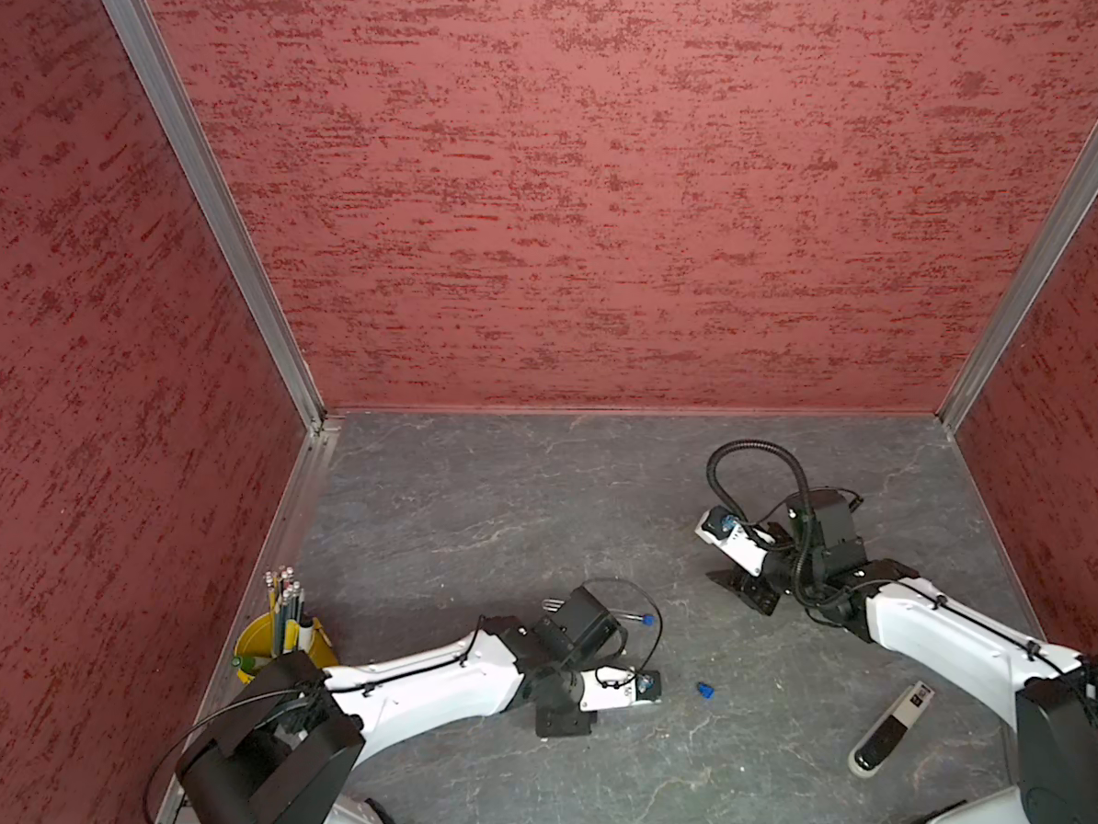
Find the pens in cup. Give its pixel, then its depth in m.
(286, 595), 0.802 m
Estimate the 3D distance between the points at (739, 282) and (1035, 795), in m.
0.778
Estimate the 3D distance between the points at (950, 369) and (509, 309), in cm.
78.2
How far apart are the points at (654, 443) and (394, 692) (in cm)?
76.9
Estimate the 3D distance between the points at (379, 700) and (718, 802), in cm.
51.0
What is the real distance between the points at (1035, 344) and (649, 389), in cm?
62.1
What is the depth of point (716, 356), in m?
1.154
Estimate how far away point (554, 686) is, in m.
0.665
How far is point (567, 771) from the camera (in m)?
0.837
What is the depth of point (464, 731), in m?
0.871
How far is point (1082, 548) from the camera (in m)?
0.936
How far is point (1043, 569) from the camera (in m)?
1.023
